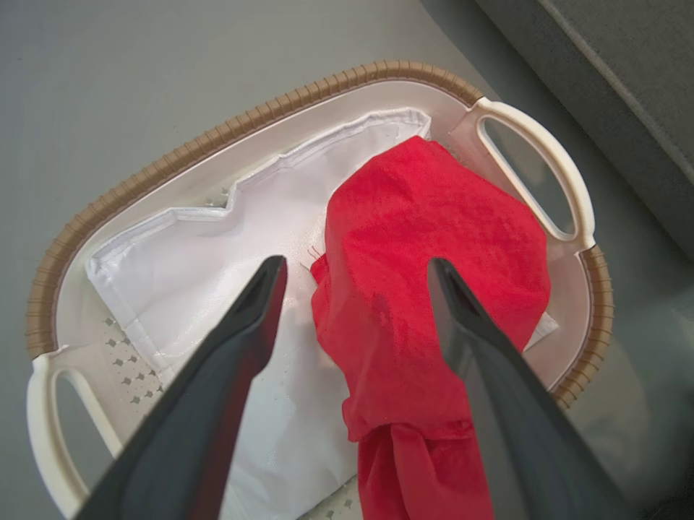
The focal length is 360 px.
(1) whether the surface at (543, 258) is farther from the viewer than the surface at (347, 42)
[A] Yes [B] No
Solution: B
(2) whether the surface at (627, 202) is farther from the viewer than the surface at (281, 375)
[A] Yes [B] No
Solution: A
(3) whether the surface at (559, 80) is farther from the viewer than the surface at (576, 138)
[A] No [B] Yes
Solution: A
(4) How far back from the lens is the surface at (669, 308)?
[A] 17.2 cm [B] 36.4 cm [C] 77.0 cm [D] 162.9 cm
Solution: B
